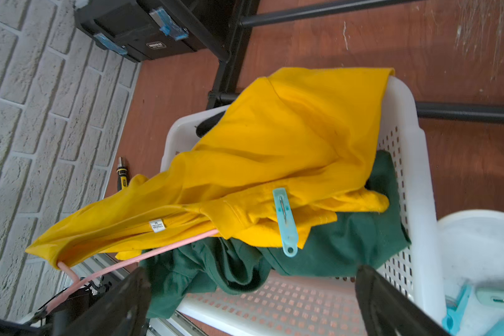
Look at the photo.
Query: Which of the teal clothespin at (x=288, y=230) and the white basket at (x=300, y=312) is closer to the fingertips?
Result: That's the teal clothespin.
